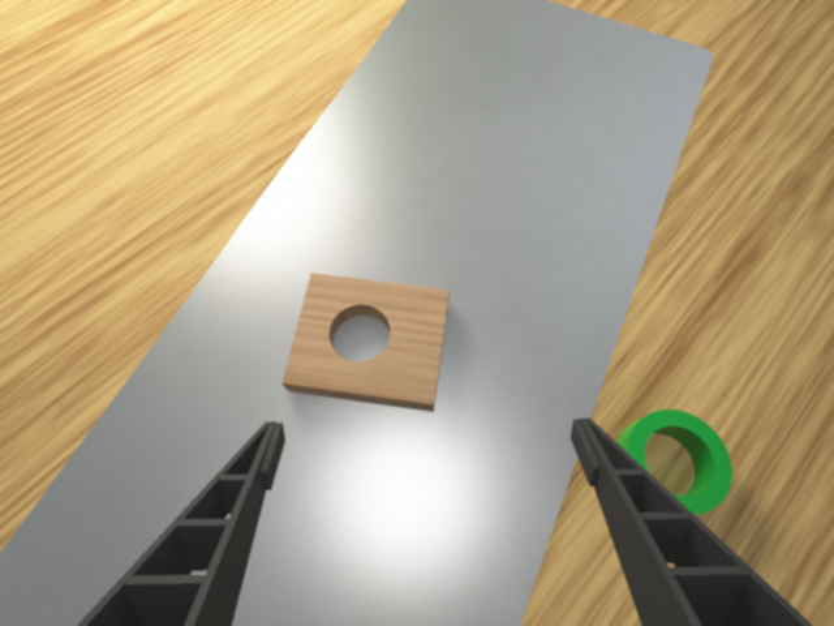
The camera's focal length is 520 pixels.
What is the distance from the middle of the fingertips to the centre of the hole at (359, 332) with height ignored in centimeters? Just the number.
8
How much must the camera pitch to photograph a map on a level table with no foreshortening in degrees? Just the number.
24
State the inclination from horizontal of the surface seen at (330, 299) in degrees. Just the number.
0
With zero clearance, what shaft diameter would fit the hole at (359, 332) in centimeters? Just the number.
3
